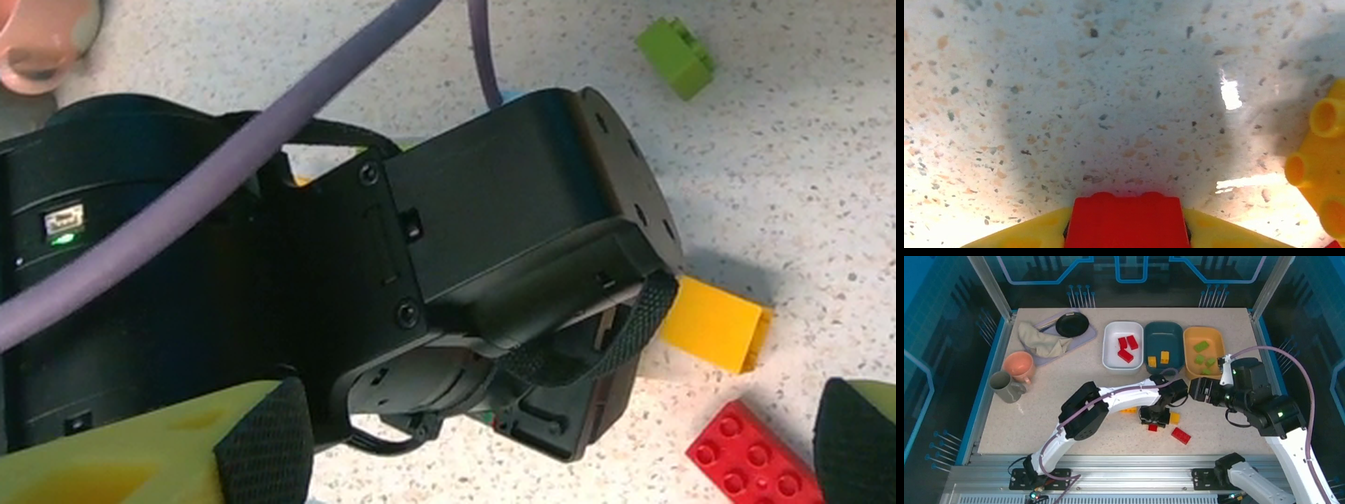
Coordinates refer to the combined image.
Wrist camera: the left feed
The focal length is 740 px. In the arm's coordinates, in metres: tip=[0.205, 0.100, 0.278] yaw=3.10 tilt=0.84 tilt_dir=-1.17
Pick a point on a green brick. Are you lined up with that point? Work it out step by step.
Green brick: pixel (673, 57)
Spot straight below the gripper: (820, 370)
Error right in the picture: about -0.049 m
Error up in the picture: about 0.148 m
Picture right, in the arm's axes = (cos(yaw), sin(yaw)) = (cos(3.10), sin(3.10)) = (-0.999, 0.042)
Picture up, in the arm's axes = (-sin(yaw), cos(yaw)) = (-0.042, -0.999)
Move = error right * picture right + error up * picture up = -0.049 * (-0.999, 0.042) + 0.148 * (-0.042, -0.999) = (0.043, -0.150) m
Goal = tip + move = (0.205, 0.100) + (0.043, -0.150) = (0.248, -0.050) m
Distance to move = sqrt(0.043^2 + (-0.150)^2) = 0.156 m
Lined up (within 0.02 m)? 0.156 >= 0.02, so no
